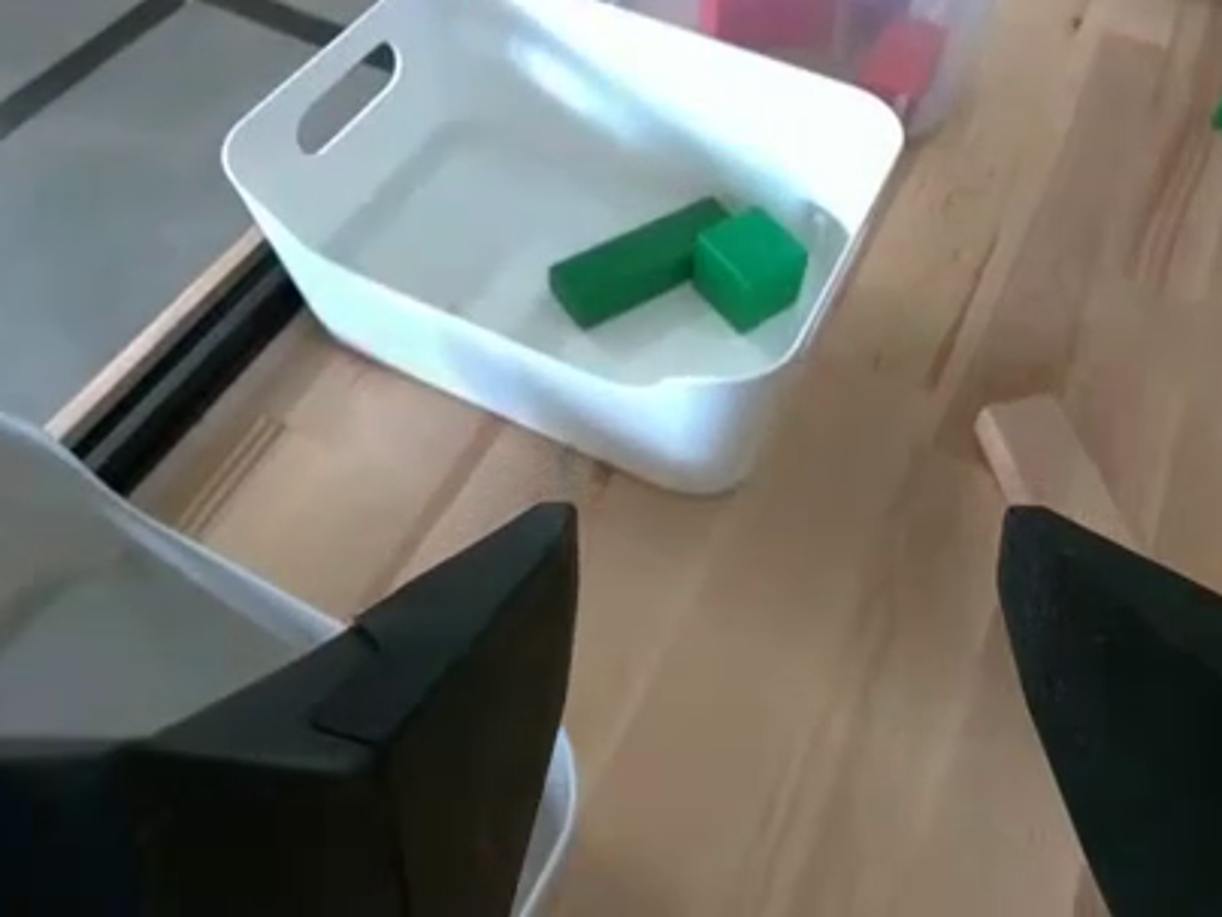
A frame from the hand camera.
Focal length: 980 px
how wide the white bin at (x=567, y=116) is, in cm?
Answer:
20.6 cm
